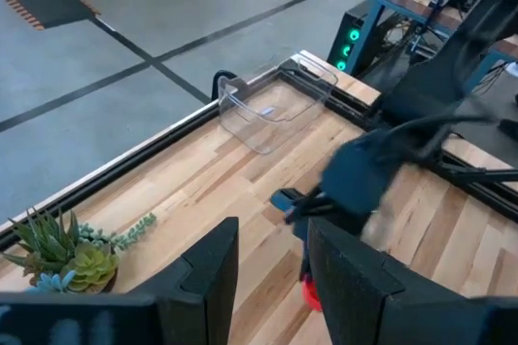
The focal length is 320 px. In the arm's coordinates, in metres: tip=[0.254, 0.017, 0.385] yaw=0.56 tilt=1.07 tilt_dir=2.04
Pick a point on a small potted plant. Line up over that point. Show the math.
Small potted plant: pixel (70, 261)
Spot straight below the gripper: below the picture
Error right in the picture ≈ -0.193 m
Error up in the picture ≈ 0.122 m
Picture right, in the arm's axes = (cos(yaw), sin(yaw)) = (cos(0.56), sin(0.56)) = (0.847, 0.531)
Picture up, in the arm's axes = (-sin(yaw), cos(yaw)) = (-0.531, 0.847)
Move = error right * picture right + error up * picture up = -0.193 * (0.847, 0.531) + 0.122 * (-0.531, 0.847) = (-0.228, 0.001) m
Goal = tip + move = (0.254, 0.017) + (-0.228, 0.001) = (0.026, 0.018) m
Distance to move = sqrt((-0.228)^2 + 0.001^2) = 0.228 m
Already lined up (within 0.02 m)? 0.228 >= 0.02, so no
